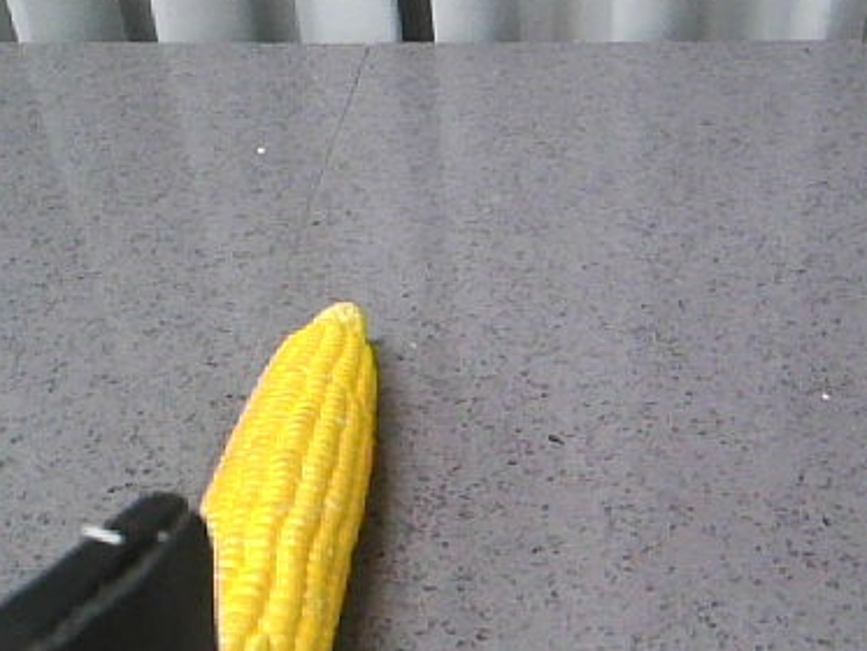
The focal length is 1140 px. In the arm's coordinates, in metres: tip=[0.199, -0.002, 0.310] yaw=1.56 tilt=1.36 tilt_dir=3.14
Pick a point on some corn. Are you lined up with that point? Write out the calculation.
Corn: pixel (294, 526)
Spot straight below the gripper: below the image
Error right in the image ~ -0.088 m
Error up in the image ~ 0.152 m
Image right, in the arm's axes = (cos(yaw), sin(yaw)) = (cos(1.56), sin(1.56)) = (0.011, 1.000)
Image up, in the arm's axes = (-sin(yaw), cos(yaw)) = (-1.000, 0.011)
Move = error right * image right + error up * image up = -0.088 * (0.011, 1.000) + 0.152 * (-1.000, 0.011) = (-0.153, -0.086) m
Target = tip + move = (0.199, -0.002) + (-0.153, -0.086) = (0.046, -0.088) m
Length of the move = sqrt((-0.153)**2 + (-0.086)**2) = 0.176 m
Lined up (within 0.02 m)? 0.176 >= 0.02, so no
